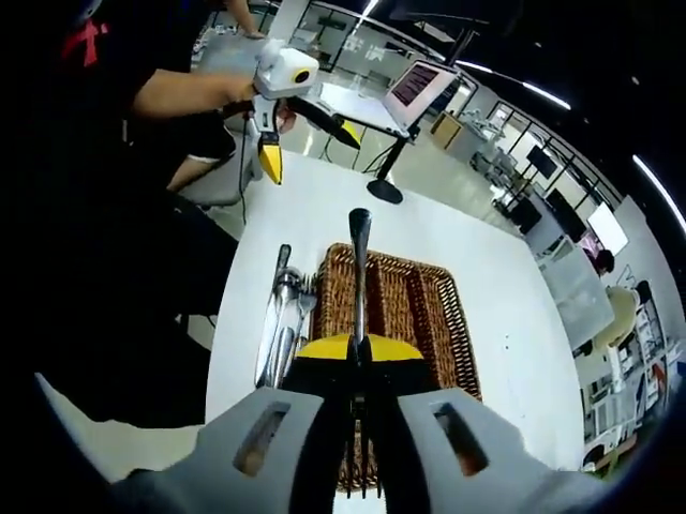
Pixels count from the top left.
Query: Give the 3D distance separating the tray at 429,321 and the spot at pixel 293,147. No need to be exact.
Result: Around 230 centimetres.
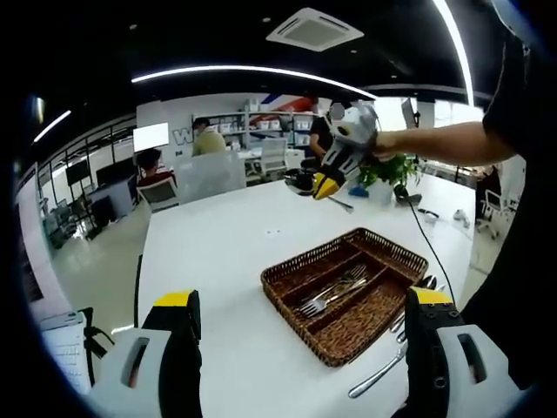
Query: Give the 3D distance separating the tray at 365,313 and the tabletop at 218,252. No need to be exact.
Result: Around 45 centimetres.
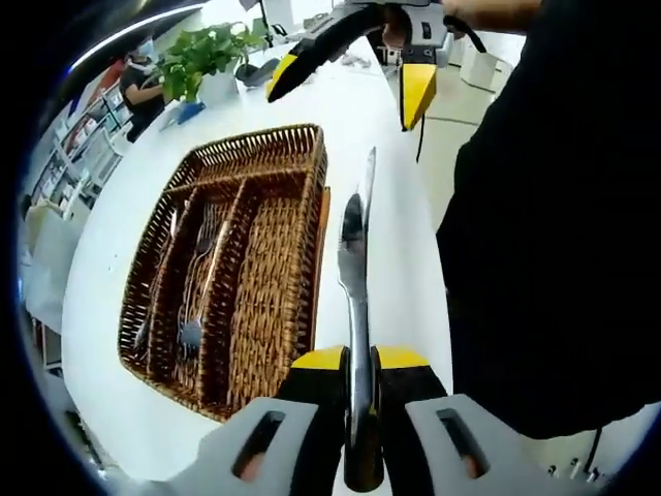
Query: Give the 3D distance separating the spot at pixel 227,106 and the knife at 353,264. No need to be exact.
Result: Around 65 centimetres.
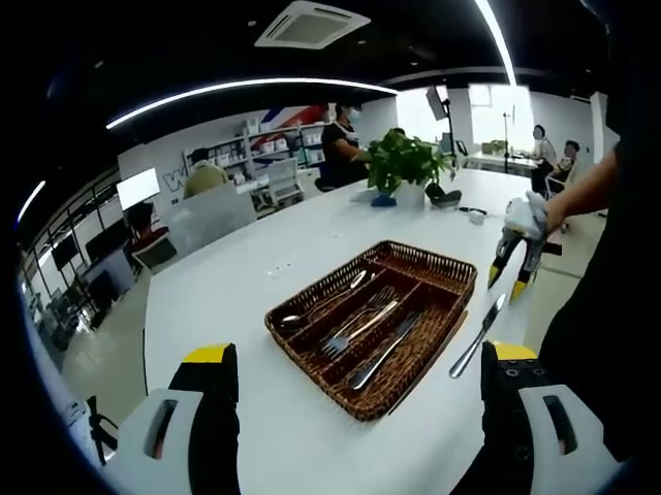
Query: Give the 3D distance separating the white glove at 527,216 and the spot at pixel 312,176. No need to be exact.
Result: Around 304 centimetres.
